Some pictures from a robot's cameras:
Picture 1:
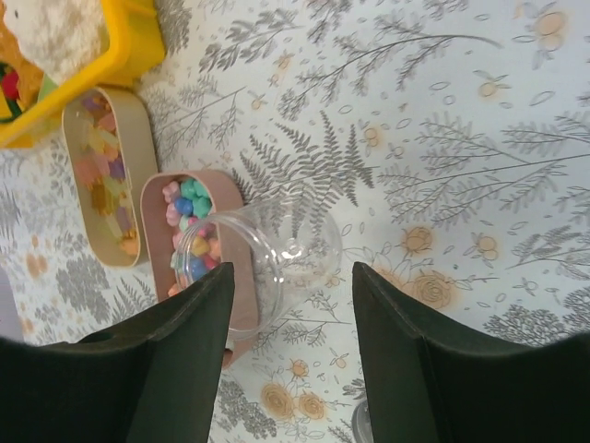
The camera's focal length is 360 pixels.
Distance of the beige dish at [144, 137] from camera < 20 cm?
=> No
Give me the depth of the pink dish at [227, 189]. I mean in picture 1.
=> 31.8 cm
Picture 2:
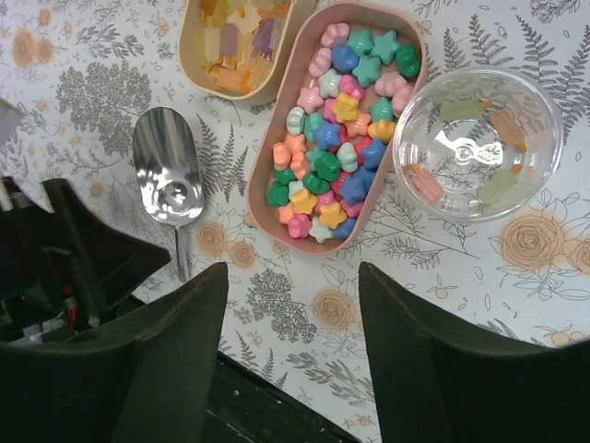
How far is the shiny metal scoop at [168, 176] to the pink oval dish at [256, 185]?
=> 11.4 cm
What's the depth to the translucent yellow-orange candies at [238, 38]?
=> 33.0 cm
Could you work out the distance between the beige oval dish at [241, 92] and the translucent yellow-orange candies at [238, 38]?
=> 5.3 cm
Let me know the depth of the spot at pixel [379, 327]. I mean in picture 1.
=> 10.0 cm
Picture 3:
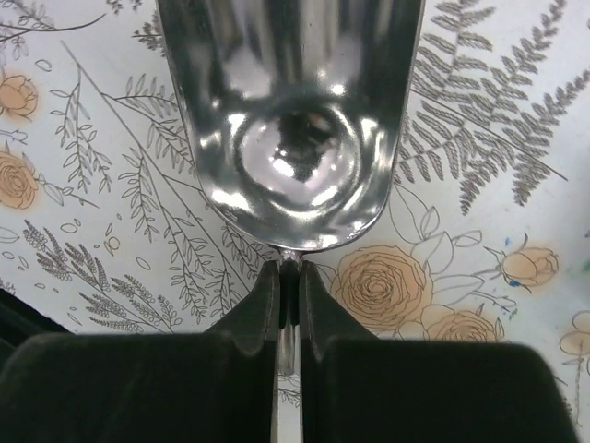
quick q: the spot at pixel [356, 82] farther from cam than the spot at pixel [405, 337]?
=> No
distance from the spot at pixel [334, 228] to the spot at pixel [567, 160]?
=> 8.4 cm
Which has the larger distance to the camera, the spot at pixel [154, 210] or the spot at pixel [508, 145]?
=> The spot at pixel [154, 210]
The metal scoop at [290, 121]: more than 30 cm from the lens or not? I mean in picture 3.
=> No
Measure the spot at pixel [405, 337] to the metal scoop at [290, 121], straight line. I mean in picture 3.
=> 10.3 cm
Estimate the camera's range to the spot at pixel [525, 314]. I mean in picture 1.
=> 23.4 cm
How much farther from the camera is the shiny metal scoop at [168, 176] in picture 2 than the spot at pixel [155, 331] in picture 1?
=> 29.6 cm
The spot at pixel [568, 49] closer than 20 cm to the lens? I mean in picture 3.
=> Yes
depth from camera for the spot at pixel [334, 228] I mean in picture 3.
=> 12.0 cm
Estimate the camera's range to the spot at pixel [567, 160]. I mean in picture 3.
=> 12.3 cm
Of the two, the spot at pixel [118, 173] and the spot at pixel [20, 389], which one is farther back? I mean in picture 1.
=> The spot at pixel [118, 173]
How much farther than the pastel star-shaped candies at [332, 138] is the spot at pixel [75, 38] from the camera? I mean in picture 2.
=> 13.8 cm
